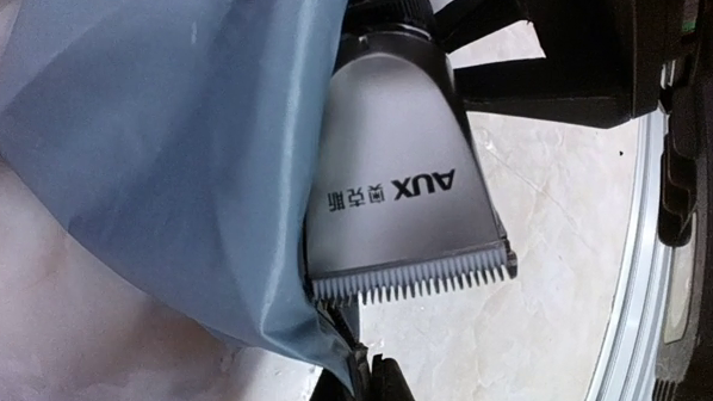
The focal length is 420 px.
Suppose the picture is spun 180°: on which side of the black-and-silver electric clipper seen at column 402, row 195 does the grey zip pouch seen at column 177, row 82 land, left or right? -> right
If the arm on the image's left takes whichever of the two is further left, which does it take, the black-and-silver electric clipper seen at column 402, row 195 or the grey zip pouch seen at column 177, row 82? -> the grey zip pouch
